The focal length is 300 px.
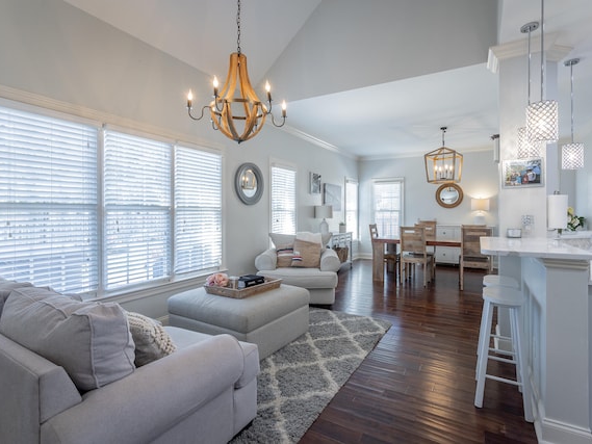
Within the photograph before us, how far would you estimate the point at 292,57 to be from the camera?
419 cm

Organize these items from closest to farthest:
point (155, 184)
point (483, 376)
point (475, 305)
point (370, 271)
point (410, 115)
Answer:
point (483, 376)
point (155, 184)
point (475, 305)
point (410, 115)
point (370, 271)

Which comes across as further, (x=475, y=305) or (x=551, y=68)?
(x=475, y=305)

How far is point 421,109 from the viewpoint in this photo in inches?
175

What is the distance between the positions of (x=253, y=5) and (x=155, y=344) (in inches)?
146

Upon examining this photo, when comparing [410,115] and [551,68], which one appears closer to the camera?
[551,68]

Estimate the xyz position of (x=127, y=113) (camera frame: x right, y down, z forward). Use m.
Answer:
(-1.65, -1.06, 3.01)

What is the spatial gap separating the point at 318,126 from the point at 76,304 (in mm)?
4811

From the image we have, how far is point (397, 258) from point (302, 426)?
14.9 feet

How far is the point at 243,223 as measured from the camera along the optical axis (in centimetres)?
451

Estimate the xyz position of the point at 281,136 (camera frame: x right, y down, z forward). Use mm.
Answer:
(-246, -1481, 5248)

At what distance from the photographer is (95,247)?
2.79m

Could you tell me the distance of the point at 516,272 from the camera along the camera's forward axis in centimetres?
269

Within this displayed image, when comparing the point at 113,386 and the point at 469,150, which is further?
the point at 469,150

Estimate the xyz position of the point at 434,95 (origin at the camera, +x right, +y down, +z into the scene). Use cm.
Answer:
(181, -166, 389)

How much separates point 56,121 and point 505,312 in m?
4.22

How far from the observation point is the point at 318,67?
4.00 meters

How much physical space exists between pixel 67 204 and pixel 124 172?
59 centimetres

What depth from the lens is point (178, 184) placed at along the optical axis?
3.54 metres

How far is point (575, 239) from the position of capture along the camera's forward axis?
256 centimetres

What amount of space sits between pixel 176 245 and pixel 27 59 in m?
2.03

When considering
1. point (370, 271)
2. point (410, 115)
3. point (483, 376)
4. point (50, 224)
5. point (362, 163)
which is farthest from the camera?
point (362, 163)

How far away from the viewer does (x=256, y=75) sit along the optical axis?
4.28 meters
